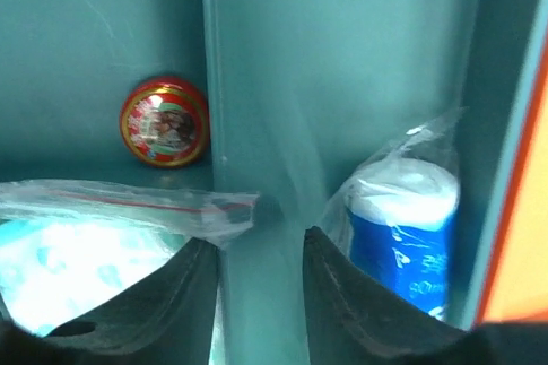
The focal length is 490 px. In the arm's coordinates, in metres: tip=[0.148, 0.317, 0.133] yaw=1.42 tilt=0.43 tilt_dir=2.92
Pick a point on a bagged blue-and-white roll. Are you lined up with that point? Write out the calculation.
Bagged blue-and-white roll: pixel (402, 193)
Going straight down, the gripper lands at: (258, 220)
Offset right in the picture ≈ 0.037 m
Offset up in the picture ≈ 0.020 m
Picture right, in the arm's axes = (cos(yaw), sin(yaw)) = (cos(1.42), sin(1.42)) = (0.150, 0.989)
Picture up, in the arm's axes = (-sin(yaw), cos(yaw)) = (-0.989, 0.150)
Move = offset right * picture right + offset up * picture up = 0.037 * (0.150, 0.989) + 0.020 * (-0.989, 0.150) = (-0.014, 0.040) m
Target = tip + move = (0.148, 0.317) + (-0.014, 0.040) = (0.134, 0.357) m
Distance to move = sqrt((-0.014)^2 + 0.040^2) = 0.042 m
Lined up (within 0.02 m)? 0.042 >= 0.02, so no
